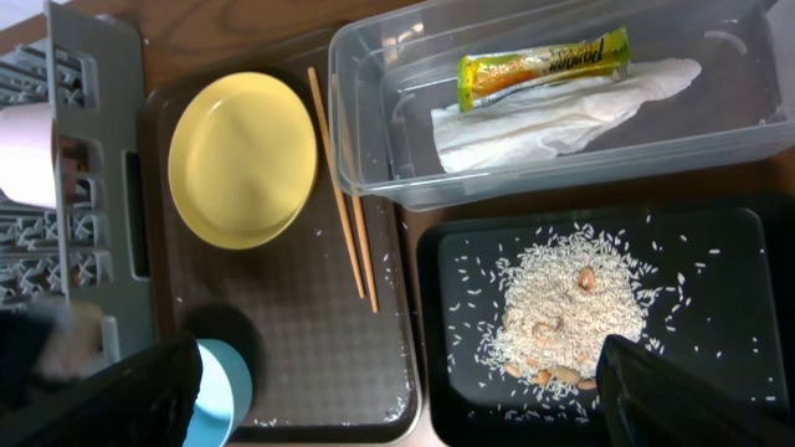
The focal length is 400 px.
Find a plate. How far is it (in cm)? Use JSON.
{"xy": [244, 143], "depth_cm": 43.8}
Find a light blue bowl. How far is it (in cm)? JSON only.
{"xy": [221, 405], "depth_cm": 43.2}
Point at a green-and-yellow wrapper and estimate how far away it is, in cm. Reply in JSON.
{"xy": [495, 73], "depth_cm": 33.1}
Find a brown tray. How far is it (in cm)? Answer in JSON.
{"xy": [266, 298], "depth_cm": 42.5}
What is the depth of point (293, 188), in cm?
41.7
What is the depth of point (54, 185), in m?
0.393
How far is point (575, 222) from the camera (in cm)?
33.6
